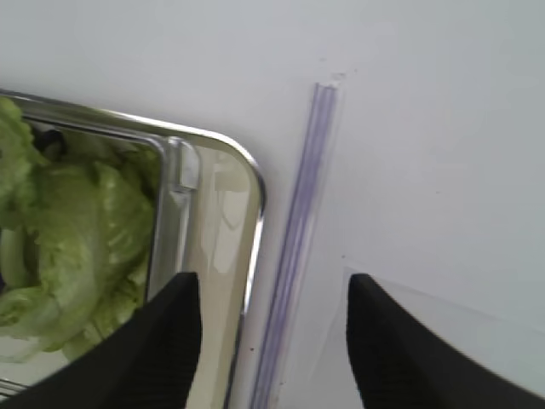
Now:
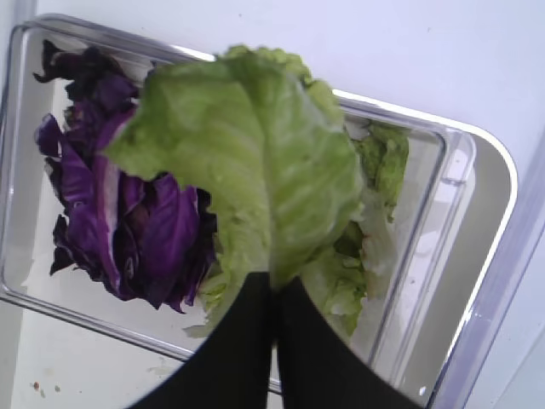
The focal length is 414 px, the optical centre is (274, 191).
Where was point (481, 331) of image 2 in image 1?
[278, 321]
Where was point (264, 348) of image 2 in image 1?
on the gripper
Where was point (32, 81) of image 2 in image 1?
out of view
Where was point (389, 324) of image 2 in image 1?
hidden
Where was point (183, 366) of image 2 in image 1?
on the gripper
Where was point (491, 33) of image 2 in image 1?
[239, 43]
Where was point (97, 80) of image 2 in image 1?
out of view
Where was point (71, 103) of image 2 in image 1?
out of view
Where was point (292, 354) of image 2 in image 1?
on the gripper
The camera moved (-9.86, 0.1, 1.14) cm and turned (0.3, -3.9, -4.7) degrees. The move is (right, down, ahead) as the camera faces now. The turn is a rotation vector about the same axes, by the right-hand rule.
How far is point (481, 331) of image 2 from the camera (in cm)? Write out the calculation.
In image 1: (278, 321)
Lens distortion: small
Without the rotation = (278, 321) rotated by (-0.3, 3.9, 4.7) degrees = (295, 325)
Parallax in x = 295 - 481 = -186 px
Pixels from centre = 295 - 274 = 21 px
Depth = (focal length * move right - pixels from centre * move ahead) / parallax = (414 * (-9.86) - 21 * 1.14) / (-186) = (-4082.04 - 23.94) / (-186) = -4105.98 / (-186) = 22.1 cm
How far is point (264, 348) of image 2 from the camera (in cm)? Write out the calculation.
In image 1: it moves with the camera, so can't triangulate
Depth ~ 9.2 cm
